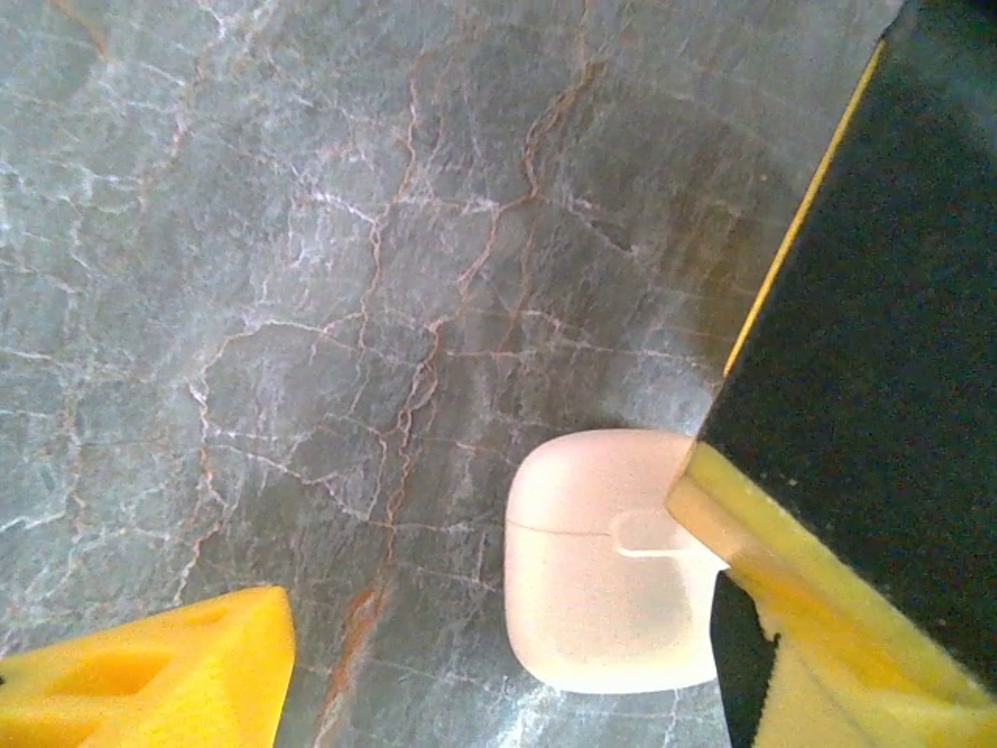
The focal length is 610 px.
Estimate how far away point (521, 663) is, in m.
0.118
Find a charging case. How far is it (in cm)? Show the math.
Pixel: (600, 585)
Endpoints: (613, 430), (613, 694)
Span in the image = 694 - 430 = 264 px
Real span ~ 4.5 cm
Distance = focal length * real span / span in the image = 610 * 4.5 / 264 = 10.4 cm
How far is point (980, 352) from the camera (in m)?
0.044
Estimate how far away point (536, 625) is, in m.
0.104
